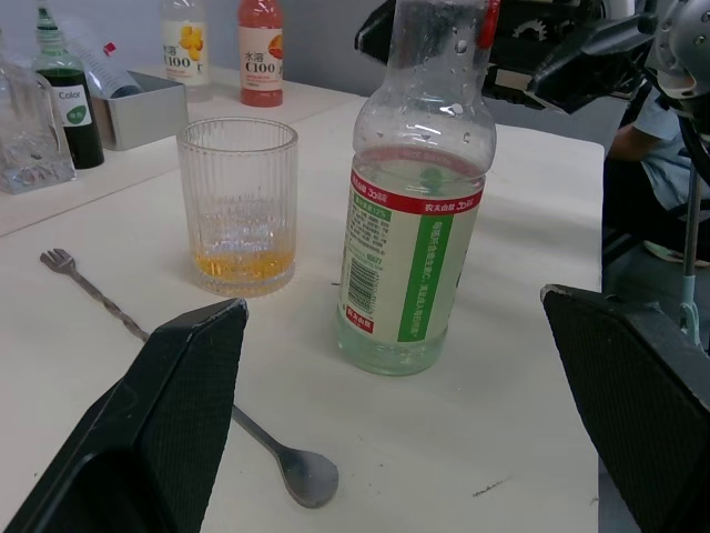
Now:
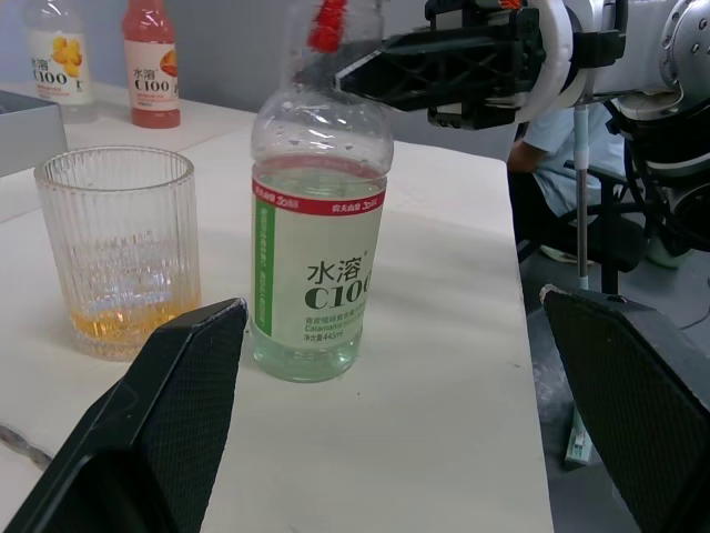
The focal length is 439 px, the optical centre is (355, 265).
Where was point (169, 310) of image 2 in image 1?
[269, 259]
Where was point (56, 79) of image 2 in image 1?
[181, 63]
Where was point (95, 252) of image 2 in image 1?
[217, 204]
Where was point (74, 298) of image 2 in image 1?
[198, 241]
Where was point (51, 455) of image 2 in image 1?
hidden
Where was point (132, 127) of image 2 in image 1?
[241, 105]
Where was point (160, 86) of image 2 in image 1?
[267, 67]
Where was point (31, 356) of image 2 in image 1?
[163, 288]
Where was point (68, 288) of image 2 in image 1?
[193, 233]
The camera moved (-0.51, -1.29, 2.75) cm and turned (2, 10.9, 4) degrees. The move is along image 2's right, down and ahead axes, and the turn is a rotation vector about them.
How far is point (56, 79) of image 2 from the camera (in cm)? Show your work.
Same point in image 1: (181, 63)
Lens distortion: small
Without the rotation = (181, 63) rotated by (-2, -10.9, -4) degrees = (64, 78)
Parallax in x = 64 - 56 = 8 px, too small to triangulate
Depth by eye: about 52.1 cm
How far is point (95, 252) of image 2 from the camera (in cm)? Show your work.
Same point in image 1: (217, 204)
Lens distortion: small
Without the rotation = (217, 204) rotated by (-2, -10.9, -4) degrees = (115, 229)
Parallax in y = 229 - 252 = -23 px
Pixels from centre = 229 - 265 = -36 px
Depth = (focal length * move down - pixels from centre * move ahead) / parallax = (439 * (-1.29) - (-36) * 2.75) / (-23) = (-566.31 - (-99)) / (-23) = -467.31 / (-23) = 20.3 cm
